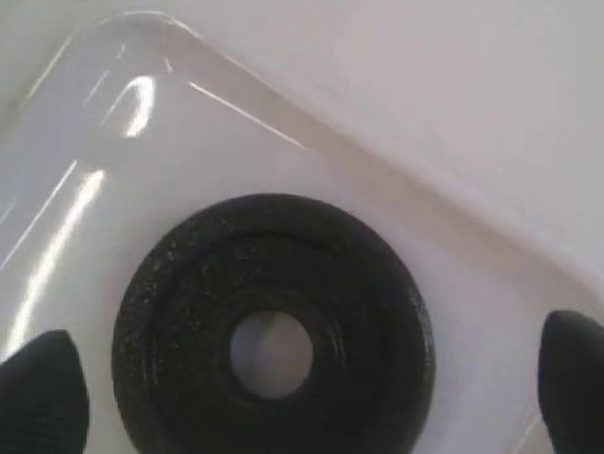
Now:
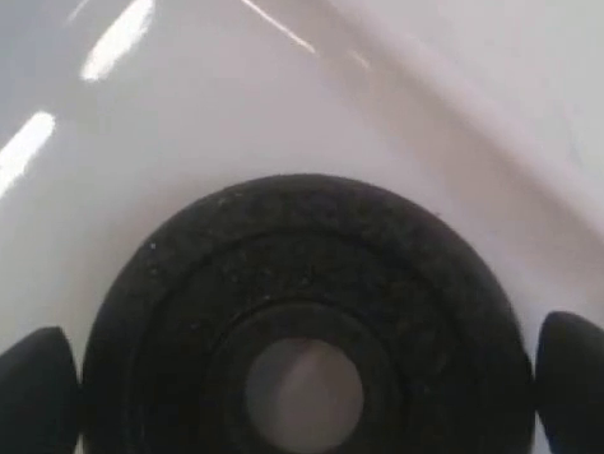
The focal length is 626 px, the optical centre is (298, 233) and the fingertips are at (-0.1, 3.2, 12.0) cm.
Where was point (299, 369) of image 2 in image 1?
[269, 337]
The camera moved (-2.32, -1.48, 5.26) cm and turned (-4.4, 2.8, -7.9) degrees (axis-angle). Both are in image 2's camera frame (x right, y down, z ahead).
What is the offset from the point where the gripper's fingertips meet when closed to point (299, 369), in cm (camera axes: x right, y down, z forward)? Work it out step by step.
Same point in image 1: (269, 337)
Lens distortion: small
Without the rotation = (269, 337) rotated by (4.4, -2.8, 7.9) degrees = (228, 282)
Disparity in y = 282 − 369 = -87 px
Pixels from centre = 282 − 233 = 49 px
Depth = (focal length × move down − pixels from centre × move ahead) ÷ disparity = (626 × (-1.48) − 49 × 5.26) ÷ (-87) = (-926.48 − 257.74) ÷ (-87) = -1184.22 ÷ (-87) = 13.6 cm
Right of the camera = (x − centre x) × depth ÷ focal length = (299 − 298) × 13.6 ÷ 626 = 0.0 cm
Down from the camera = (y − centre y) × depth ÷ focal length = (369 − 233) × 13.6 ÷ 626 = 3.0 cm
Offset = (right, down, depth) − fingertips = (0.0, 3.0, 13.6) − (-0.1, 3.2, 12.0) = (0.1, -0.2, 1.6) cm
Would closing now pinch that exact spot? no
